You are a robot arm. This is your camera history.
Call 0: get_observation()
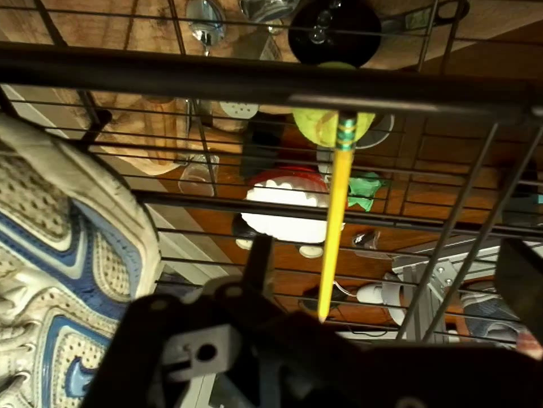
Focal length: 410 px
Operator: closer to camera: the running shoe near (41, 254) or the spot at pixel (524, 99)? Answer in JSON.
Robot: {"value": "spot at pixel (524, 99)"}
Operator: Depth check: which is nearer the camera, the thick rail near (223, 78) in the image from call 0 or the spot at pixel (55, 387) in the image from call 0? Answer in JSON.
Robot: {"value": "thick rail near (223, 78) in the image from call 0"}
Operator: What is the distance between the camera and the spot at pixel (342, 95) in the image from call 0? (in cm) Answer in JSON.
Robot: {"value_cm": 13.8}
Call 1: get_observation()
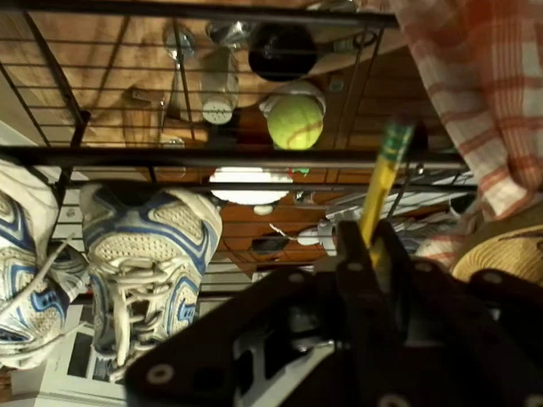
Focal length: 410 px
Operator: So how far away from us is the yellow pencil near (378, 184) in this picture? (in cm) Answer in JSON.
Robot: {"value_cm": 14.0}
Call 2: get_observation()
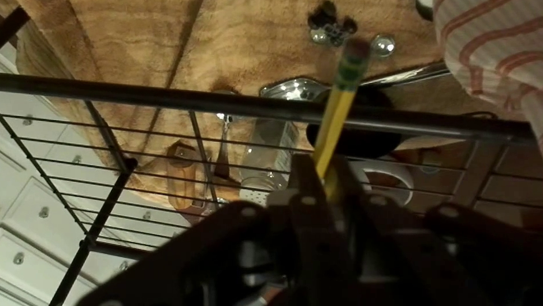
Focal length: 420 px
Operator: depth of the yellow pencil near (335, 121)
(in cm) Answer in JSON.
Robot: {"value_cm": 14.2}
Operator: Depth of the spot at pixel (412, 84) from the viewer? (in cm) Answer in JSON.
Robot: {"value_cm": 41.6}
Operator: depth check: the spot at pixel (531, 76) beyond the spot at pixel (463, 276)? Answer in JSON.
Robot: {"value": true}
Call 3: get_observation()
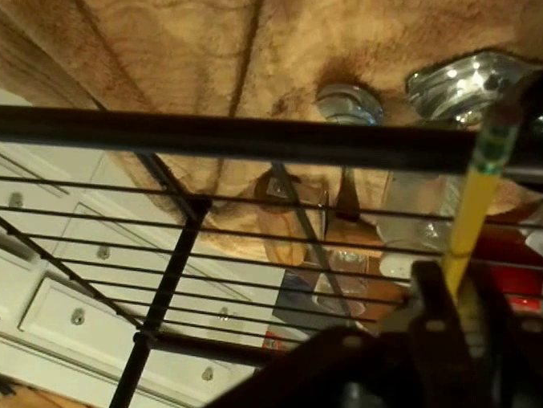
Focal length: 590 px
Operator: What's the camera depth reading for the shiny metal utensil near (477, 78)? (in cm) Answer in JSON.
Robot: {"value_cm": 31.6}
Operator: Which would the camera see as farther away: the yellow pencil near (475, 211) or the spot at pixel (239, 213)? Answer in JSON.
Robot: {"value": "spot at pixel (239, 213)"}
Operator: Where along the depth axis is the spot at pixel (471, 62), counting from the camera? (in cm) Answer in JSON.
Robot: {"value_cm": 31.3}
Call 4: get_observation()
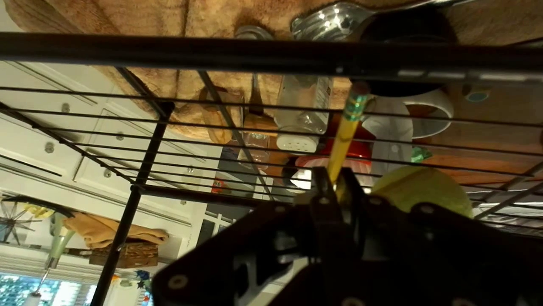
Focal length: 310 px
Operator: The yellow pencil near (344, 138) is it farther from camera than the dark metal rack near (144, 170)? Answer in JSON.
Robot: {"value": false}
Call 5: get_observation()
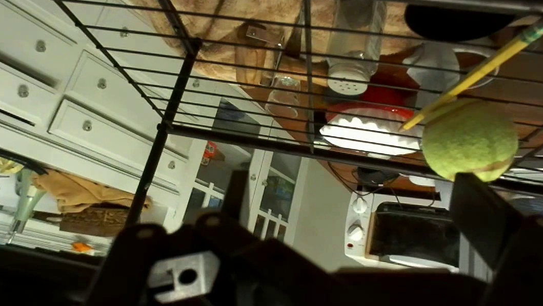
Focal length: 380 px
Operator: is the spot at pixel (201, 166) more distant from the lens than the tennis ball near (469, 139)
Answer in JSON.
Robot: {"value": true}
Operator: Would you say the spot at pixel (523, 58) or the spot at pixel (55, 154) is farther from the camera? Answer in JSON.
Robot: {"value": "spot at pixel (55, 154)"}
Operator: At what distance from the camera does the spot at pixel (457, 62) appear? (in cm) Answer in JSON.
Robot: {"value_cm": 40.8}
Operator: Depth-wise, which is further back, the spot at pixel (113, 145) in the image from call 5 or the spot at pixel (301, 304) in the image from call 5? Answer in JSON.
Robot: {"value": "spot at pixel (113, 145) in the image from call 5"}
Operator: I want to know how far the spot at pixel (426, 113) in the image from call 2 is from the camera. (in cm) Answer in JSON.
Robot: {"value_cm": 26.9}
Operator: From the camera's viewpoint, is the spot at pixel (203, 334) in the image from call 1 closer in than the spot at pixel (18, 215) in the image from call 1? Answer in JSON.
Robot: {"value": true}
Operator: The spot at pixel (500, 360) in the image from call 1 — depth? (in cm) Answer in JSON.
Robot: {"value_cm": 7.8}
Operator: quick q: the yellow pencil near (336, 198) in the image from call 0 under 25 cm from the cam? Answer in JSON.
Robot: {"value": true}
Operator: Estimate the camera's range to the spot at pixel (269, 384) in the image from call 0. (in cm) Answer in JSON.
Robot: {"value_cm": 9.8}
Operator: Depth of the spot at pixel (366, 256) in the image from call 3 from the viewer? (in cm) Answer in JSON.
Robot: {"value_cm": 50.7}
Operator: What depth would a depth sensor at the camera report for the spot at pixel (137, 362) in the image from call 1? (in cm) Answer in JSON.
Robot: {"value_cm": 8.9}
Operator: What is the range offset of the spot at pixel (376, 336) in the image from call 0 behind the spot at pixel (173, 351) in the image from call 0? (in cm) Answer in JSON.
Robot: {"value_cm": 85.3}
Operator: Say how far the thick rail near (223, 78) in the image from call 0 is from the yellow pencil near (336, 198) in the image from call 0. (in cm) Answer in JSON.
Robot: {"value_cm": 7.1}
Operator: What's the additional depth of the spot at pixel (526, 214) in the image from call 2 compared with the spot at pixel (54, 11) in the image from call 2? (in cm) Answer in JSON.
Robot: {"value_cm": 14.9}
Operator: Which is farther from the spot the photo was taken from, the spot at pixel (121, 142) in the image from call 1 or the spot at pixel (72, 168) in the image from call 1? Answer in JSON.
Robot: {"value": "spot at pixel (121, 142) in the image from call 1"}
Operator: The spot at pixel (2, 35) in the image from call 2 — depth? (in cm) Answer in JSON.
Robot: {"value_cm": 35.2}
